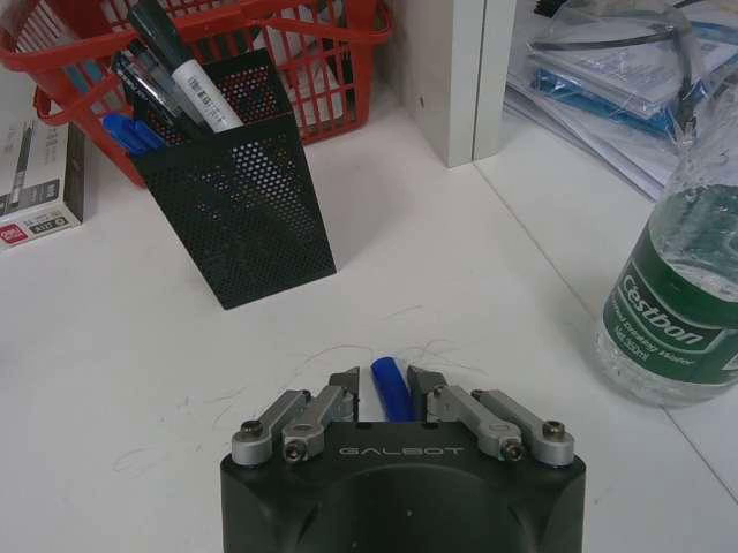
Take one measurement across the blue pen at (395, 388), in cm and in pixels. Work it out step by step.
Actual size ~ 1.4 cm
Edges: (378, 395), (406, 385)
Size in the image = sqrt((406 - 378)**2 + (395 - 385)**2) = 30 px
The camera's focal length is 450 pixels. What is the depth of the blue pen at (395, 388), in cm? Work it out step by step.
Depth = focal length * actual size / size in the image = 450 * 1.4 / 30 = 21.0 cm
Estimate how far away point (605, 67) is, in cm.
30.3
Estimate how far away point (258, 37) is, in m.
0.278
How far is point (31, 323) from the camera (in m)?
0.281
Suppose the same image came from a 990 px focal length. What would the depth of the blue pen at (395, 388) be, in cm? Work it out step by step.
Depth = focal length * actual size / size in the image = 990 * 1.4 / 30 = 46.2 cm
